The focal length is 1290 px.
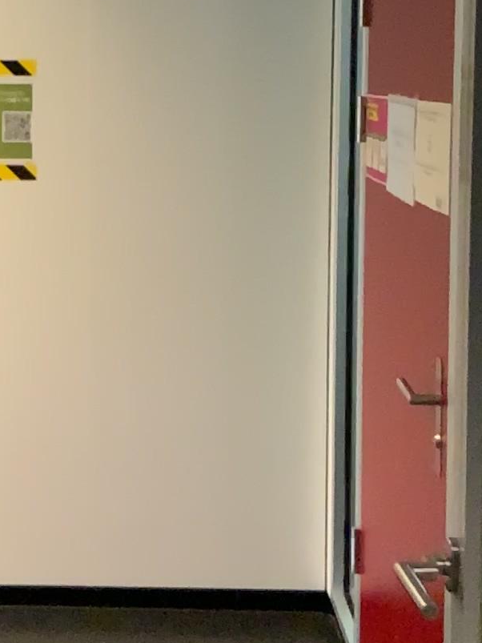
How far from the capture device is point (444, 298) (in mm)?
2559

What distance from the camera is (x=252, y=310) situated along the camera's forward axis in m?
4.00

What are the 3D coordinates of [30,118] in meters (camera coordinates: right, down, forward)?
(-0.64, -0.61, 3.84)

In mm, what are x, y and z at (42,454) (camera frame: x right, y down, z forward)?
(-615, 408, 4036)

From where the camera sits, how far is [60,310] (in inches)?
156

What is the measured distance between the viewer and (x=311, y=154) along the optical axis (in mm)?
3919

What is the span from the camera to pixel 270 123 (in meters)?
3.89

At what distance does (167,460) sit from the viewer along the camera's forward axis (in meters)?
4.07

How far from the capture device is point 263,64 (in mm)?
3862

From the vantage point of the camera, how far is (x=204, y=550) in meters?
4.13

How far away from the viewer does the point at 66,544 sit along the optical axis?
409 cm
